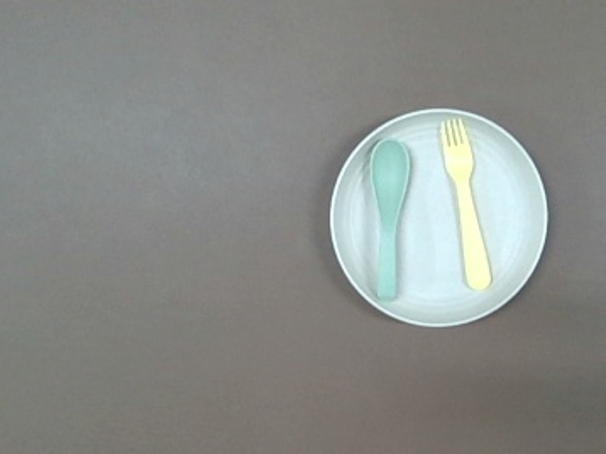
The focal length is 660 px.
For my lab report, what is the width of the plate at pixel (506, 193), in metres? Around 0.203 m across.
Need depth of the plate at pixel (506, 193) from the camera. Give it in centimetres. Roughly 62.2 cm.
